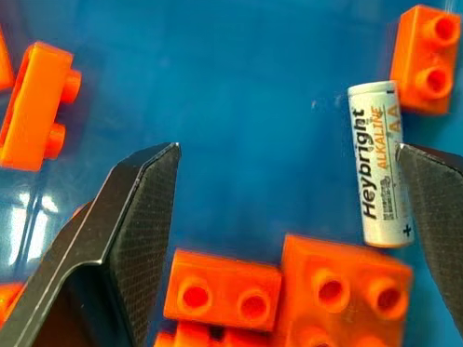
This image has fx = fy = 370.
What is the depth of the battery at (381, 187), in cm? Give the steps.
Actual span ≈ 5.3 cm
Edge pixels: (371, 83), (388, 247)
Apparent span = √((388 − 371)² + (247 − 83)²) = 165 px
Depth = focal length × actual span ÷ apparent span = 370 × 5.3 ÷ 165 = 11.9 cm
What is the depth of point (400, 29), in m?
0.132
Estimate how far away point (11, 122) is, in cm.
10.8
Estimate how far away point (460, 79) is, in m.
0.122
